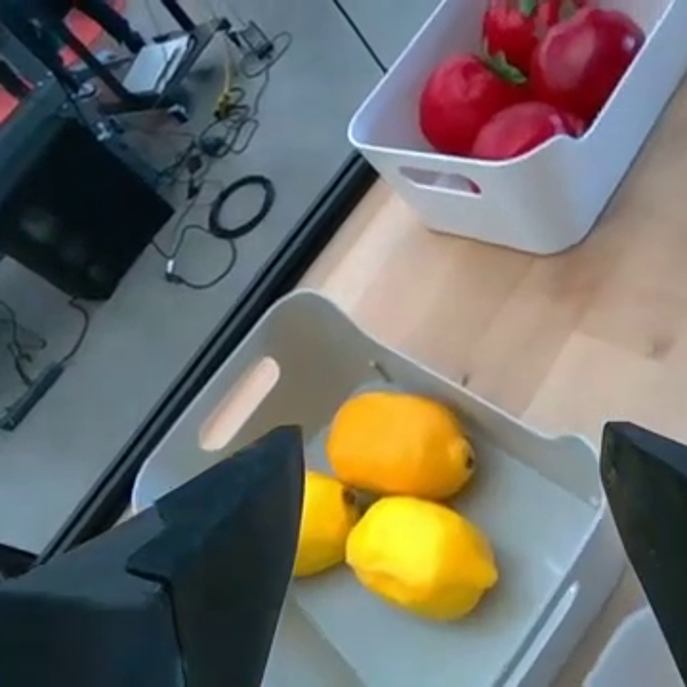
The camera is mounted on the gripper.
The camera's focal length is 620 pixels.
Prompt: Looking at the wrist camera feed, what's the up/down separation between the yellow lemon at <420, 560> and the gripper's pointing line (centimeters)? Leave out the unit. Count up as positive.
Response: -11.2

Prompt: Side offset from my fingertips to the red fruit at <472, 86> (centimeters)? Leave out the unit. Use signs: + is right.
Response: 3.7

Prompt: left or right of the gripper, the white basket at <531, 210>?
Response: right

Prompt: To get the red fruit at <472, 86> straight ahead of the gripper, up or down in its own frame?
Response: up

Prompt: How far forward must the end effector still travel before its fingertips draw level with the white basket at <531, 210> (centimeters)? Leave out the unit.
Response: 23.1

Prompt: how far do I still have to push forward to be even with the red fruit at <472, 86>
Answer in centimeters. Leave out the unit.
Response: 29.5

